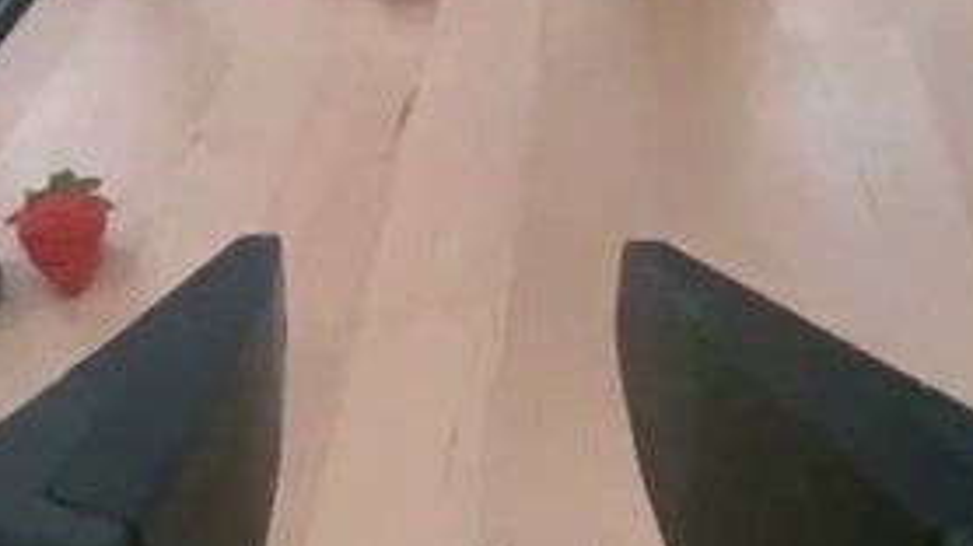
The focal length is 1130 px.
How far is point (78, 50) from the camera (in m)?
0.570
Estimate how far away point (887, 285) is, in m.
0.337
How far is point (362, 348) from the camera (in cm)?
36.4
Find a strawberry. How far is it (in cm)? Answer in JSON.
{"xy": [57, 222], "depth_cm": 41.1}
